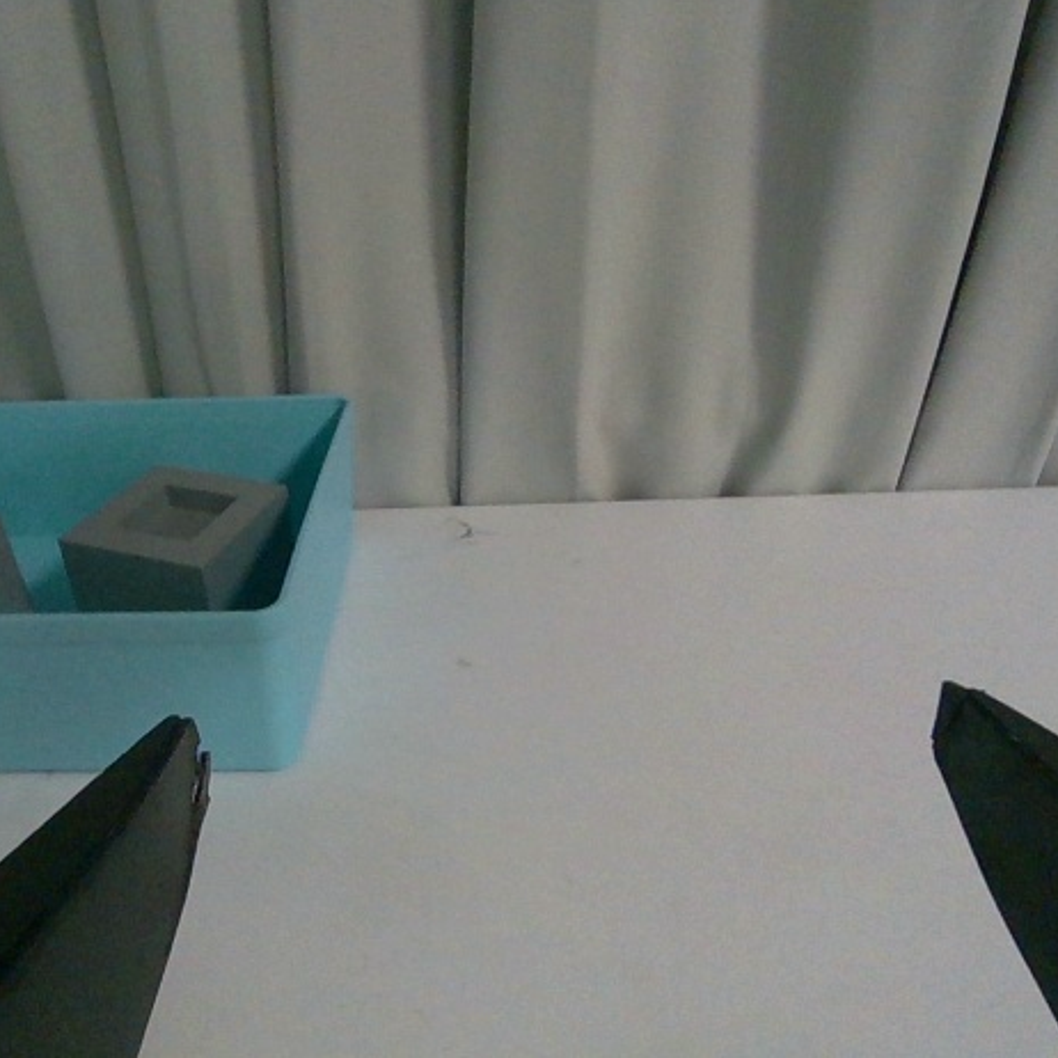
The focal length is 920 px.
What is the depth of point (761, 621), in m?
0.552
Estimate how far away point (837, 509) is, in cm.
66.1
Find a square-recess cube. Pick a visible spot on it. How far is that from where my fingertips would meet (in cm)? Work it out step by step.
Where the fingertips would meet: at (528, 724), depth: about 10.0 cm
Square-recess cube: at (177, 543), depth: about 47.5 cm
Ahead = object depth - fingertip depth = 47.5 - 10.0 = 37.5 cm
Right of the fingertips: about -15.4 cm
Down from the fingertips: about -1.0 cm
Distance = sqrt(ahead^2 + right^2 + down^2) = sqrt(37.5^2 + (-15.4)^2 + (-1.0)^2) = 40.6 cm
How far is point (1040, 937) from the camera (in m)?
0.086
